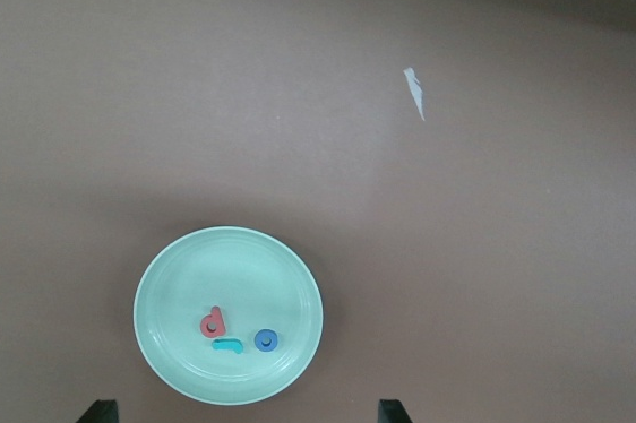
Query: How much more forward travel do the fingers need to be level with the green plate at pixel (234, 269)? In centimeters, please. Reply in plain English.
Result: In the pointing direction, the distance still to close between the jaws and the green plate at pixel (234, 269) is 30.8 cm.
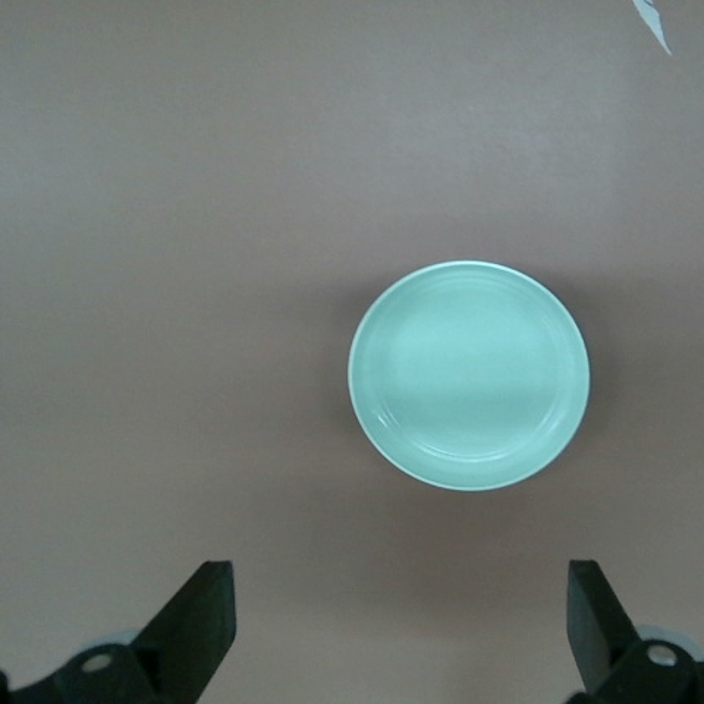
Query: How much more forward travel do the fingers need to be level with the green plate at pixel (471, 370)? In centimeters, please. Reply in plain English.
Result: In the pointing direction, the distance still to close between the jaws and the green plate at pixel (471, 370) is 32.4 cm.
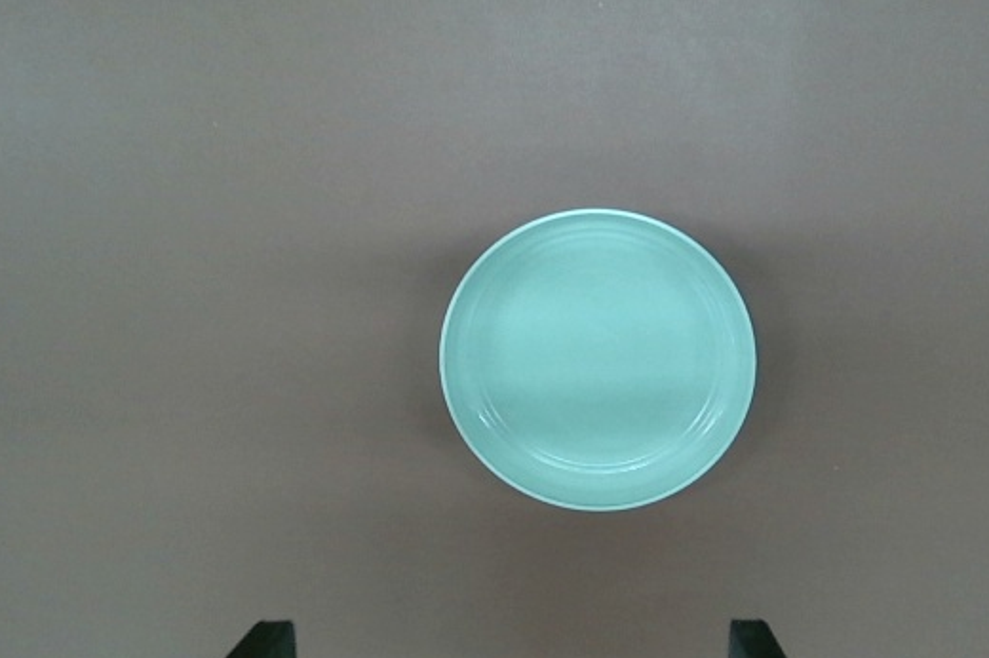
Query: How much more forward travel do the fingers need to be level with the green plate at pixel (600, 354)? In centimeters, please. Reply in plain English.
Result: In the pointing direction, the distance still to close between the jaws and the green plate at pixel (600, 354) is 31.9 cm.
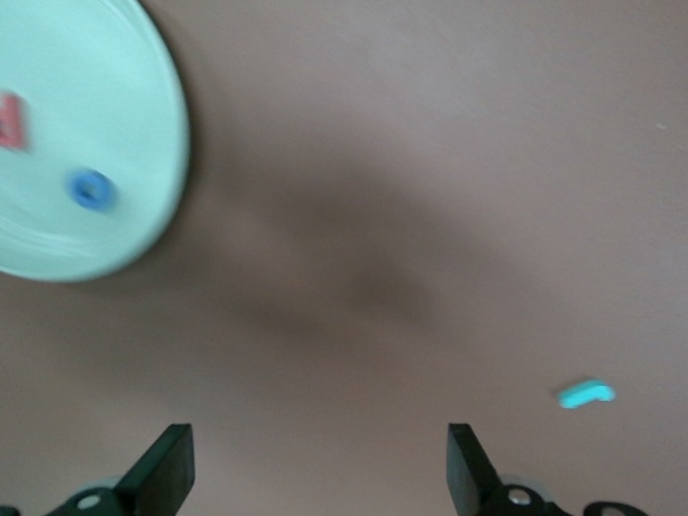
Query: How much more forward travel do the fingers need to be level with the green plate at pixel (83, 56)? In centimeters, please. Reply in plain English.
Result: In the pointing direction, the distance still to close between the jaws and the green plate at pixel (83, 56) is 10.7 cm.
